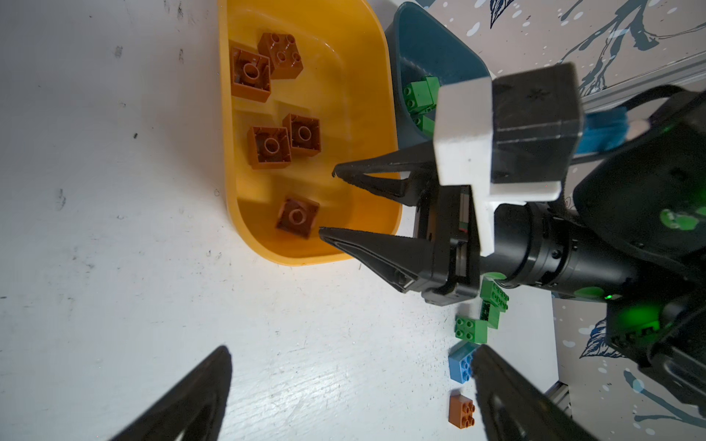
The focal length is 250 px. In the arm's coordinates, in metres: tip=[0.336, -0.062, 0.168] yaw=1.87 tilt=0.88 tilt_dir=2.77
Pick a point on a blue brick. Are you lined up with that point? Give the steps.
Blue brick: at (459, 359)
Where the gripper would land if it went straight down: (241, 305)
Gap right in the picture ≈ 0.311 m
Gap up in the picture ≈ -0.099 m
Picture right, in the arm's axes = (cos(yaw), sin(yaw)) = (cos(1.87), sin(1.87)) = (-0.295, 0.956)
Picture up, in the arm's axes = (-sin(yaw), cos(yaw)) = (-0.956, -0.295)
Move = gap right · picture right + gap up · picture up = 0.311 · (-0.295, 0.956) + (-0.099) · (-0.956, -0.295) = (0.003, 0.327) m
Goal = tip + move = (0.336, -0.062) + (0.003, 0.327) = (0.339, 0.265) m
Length of the move = √(0.003² + 0.327²) = 0.327 m
Lined up (within 0.02 m)? 0.327 ≥ 0.02, so no
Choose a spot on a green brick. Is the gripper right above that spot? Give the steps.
Green brick: at (489, 311)
Where the gripper would land if it went straight down: (241, 305)
Gap right in the picture ≈ 0.417 m
Gap up in the picture ≈ -0.047 m
Picture right, in the arm's axes = (cos(yaw), sin(yaw)) = (cos(1.87), sin(1.87)) = (-0.295, 0.956)
Picture up, in the arm's axes = (-sin(yaw), cos(yaw)) = (-0.956, -0.295)
Move = gap right · picture right + gap up · picture up = 0.417 · (-0.295, 0.956) + (-0.047) · (-0.956, -0.295) = (-0.078, 0.413) m
Goal = tip + move = (0.336, -0.062) + (-0.078, 0.413) = (0.258, 0.351) m
Length of the move = √((-0.078)² + 0.413²) = 0.420 m
Lined up (within 0.02 m)? 0.420 ≥ 0.02, so no
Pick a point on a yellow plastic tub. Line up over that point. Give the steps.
Yellow plastic tub: at (342, 89)
Where the gripper would land if it went straight down: (241, 305)
Gap right in the picture ≈ 0.094 m
Gap up in the picture ≈ 0.226 m
Picture right, in the arm's axes = (cos(yaw), sin(yaw)) = (cos(1.87), sin(1.87)) = (-0.295, 0.956)
Picture up, in the arm's axes = (-sin(yaw), cos(yaw)) = (-0.956, -0.295)
Move = gap right · picture right + gap up · picture up = 0.094 · (-0.295, 0.956) + 0.226 · (-0.956, -0.295) = (-0.244, 0.023) m
Goal = tip + move = (0.336, -0.062) + (-0.244, 0.023) = (0.092, -0.039) m
Length of the move = √((-0.244)² + 0.023²) = 0.245 m
Lined up before the move (within 0.02 m)? 0.245 ≥ 0.02, so no
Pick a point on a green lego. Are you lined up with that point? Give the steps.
Green lego: at (471, 329)
Where the gripper would land if it went straight down: (241, 305)
Gap right in the picture ≈ 0.330 m
Gap up in the picture ≈ -0.061 m
Picture right, in the arm's axes = (cos(yaw), sin(yaw)) = (cos(1.87), sin(1.87)) = (-0.295, 0.956)
Picture up, in the arm's axes = (-sin(yaw), cos(yaw)) = (-0.956, -0.295)
Move = gap right · picture right + gap up · picture up = 0.330 · (-0.295, 0.956) + (-0.061) · (-0.956, -0.295) = (-0.039, 0.333) m
Goal = tip + move = (0.336, -0.062) + (-0.039, 0.333) = (0.297, 0.271) m
Length of the move = √((-0.039)² + 0.333²) = 0.335 m
Lined up (within 0.02 m)? 0.335 ≥ 0.02, so no
